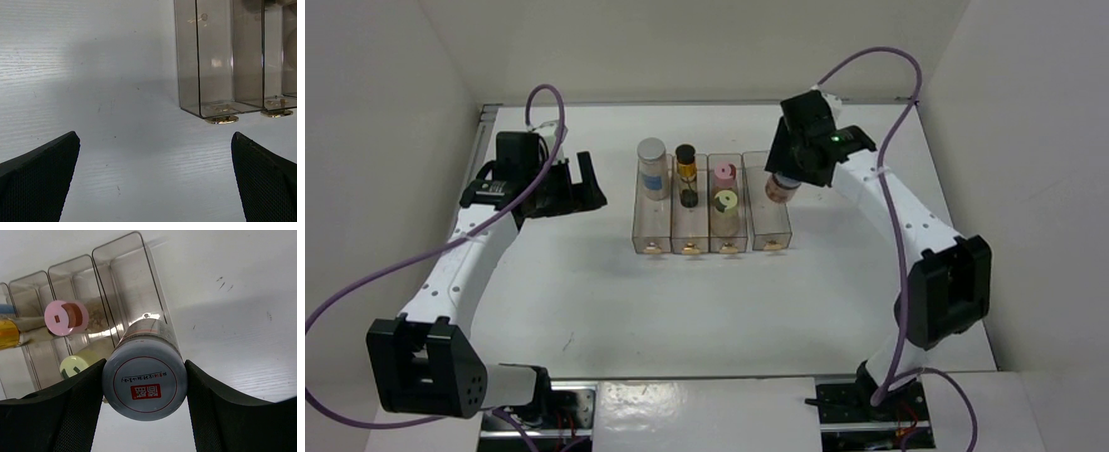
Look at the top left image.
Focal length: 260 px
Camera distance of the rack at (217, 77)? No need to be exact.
0.33 meters
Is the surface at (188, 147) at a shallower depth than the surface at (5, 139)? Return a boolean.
false
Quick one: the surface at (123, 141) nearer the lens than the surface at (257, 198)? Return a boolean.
false
